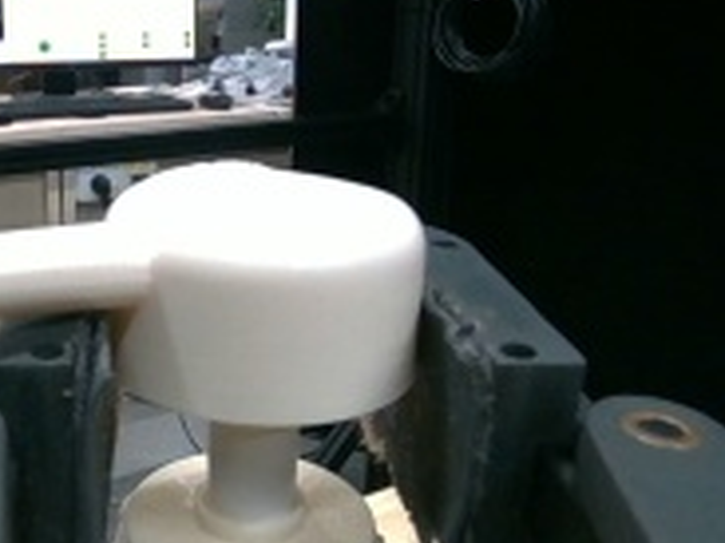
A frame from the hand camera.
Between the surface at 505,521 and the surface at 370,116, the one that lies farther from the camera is the surface at 370,116.
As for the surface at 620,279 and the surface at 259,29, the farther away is the surface at 259,29.
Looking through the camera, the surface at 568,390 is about 8 cm away.
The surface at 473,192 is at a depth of 148 cm.
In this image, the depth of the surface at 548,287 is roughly 142 cm.
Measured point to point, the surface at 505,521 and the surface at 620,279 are 130 cm apart.
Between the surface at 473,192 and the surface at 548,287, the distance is 19 cm.
